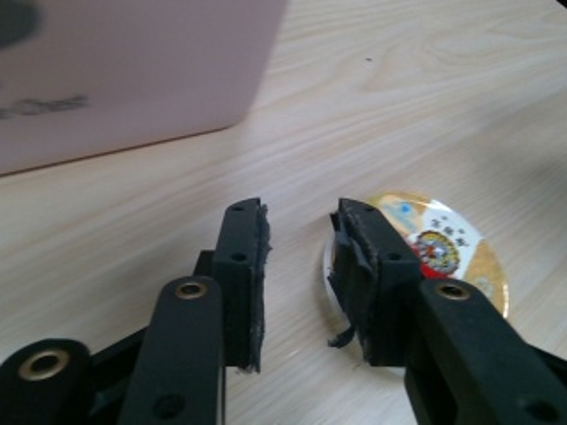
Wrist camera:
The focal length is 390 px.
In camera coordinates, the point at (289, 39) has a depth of 22.8 centimetres.
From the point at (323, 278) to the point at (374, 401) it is 4.7 centimetres.
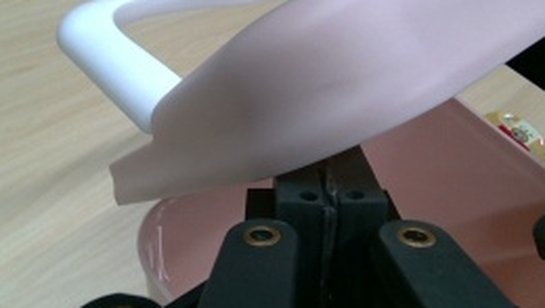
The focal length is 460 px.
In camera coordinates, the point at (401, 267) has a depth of 6.6 centimetres.
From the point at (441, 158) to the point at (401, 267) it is 27.1 centimetres.
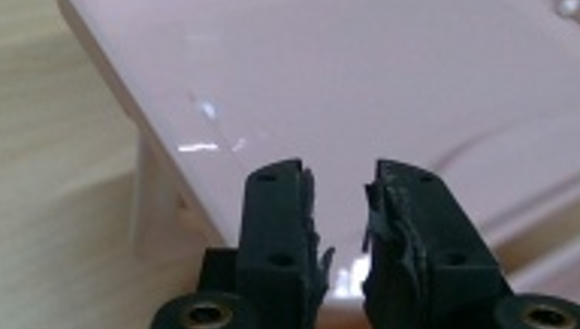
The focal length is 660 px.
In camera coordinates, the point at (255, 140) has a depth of 18.9 centimetres.
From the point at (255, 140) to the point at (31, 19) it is 18.1 centimetres.
